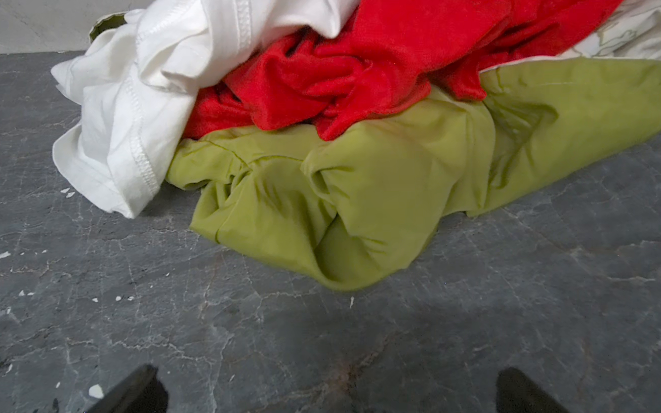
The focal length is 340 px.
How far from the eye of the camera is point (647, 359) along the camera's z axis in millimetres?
172

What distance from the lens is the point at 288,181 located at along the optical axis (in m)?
0.17

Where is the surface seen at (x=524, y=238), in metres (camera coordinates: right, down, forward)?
(0.122, 0.018, 0.217)

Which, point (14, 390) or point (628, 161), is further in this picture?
point (628, 161)

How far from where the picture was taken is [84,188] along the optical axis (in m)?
0.25

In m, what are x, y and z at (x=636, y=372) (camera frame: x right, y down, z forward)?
(0.148, 0.074, 0.169)

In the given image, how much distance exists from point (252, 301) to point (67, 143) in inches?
7.64

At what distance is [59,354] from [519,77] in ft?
0.95

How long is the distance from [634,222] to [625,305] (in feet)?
0.21

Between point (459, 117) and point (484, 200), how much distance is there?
2.21 inches

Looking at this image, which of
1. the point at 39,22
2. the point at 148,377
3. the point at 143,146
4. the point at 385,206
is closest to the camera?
the point at 148,377

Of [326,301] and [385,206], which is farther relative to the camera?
[326,301]

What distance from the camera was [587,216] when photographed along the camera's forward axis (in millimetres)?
225

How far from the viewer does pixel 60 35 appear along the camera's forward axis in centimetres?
41.5

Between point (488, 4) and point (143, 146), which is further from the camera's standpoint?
point (143, 146)

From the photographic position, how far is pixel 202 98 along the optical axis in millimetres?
177

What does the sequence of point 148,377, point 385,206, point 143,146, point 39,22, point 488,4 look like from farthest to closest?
point 39,22 → point 143,146 → point 488,4 → point 385,206 → point 148,377

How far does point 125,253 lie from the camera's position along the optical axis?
220 millimetres

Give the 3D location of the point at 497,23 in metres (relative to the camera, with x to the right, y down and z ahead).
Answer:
(0.078, -0.081, 0.156)

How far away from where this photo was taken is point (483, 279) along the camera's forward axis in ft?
0.66

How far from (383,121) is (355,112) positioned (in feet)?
0.05

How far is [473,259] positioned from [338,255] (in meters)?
0.09

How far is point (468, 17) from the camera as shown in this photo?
153mm
